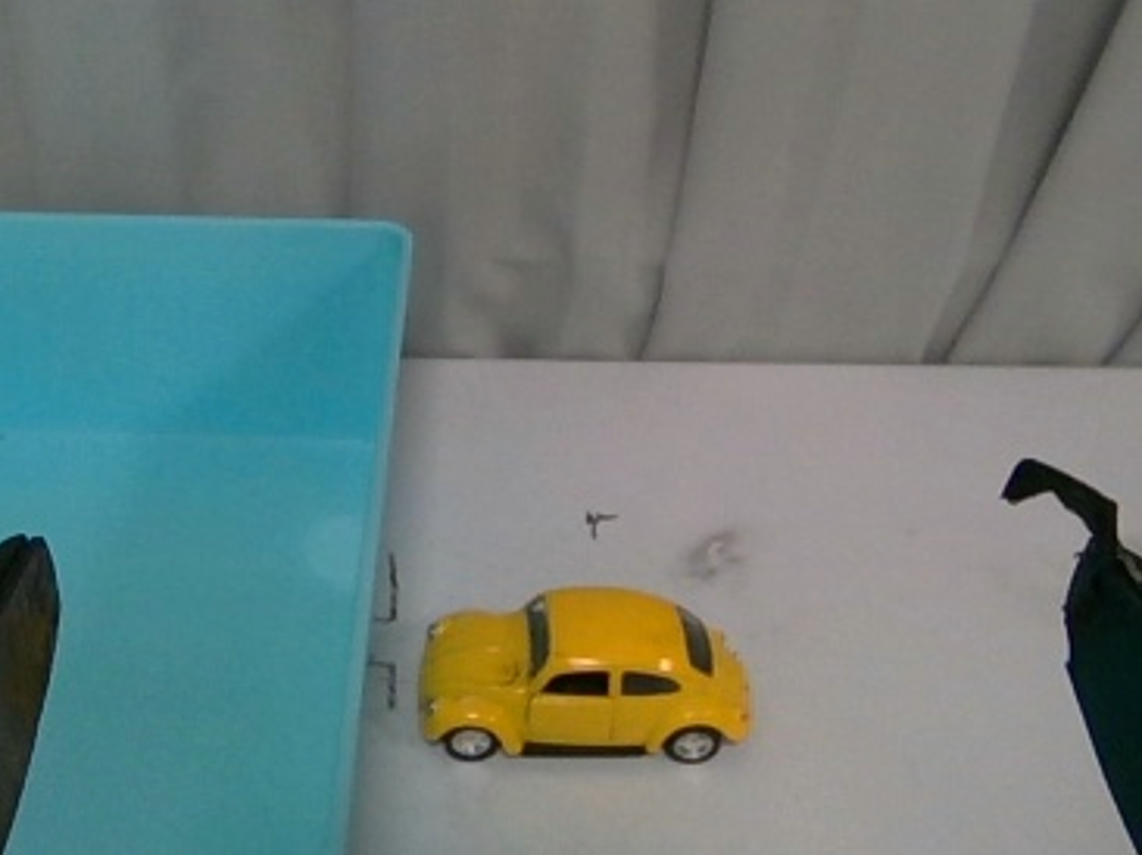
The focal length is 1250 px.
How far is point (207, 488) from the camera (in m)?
0.493
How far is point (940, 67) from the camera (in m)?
0.475
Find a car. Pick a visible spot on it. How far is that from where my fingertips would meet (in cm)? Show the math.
Where the fingertips would meet: at (532, 546), depth ~ 10.2 cm
Car: at (594, 669), depth ~ 37.3 cm
Forward = object depth - fingertip depth = 37.3 - 10.2 = 27.1 cm
Right of the fingertips ~ 4.2 cm
Down from the fingertips ~ 9.4 cm
Distance = sqrt(forward**2 + right**2 + down**2) = sqrt(27.1**2 + 4.2**2 + 9.4**2) = 29.0 cm
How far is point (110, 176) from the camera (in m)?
0.511
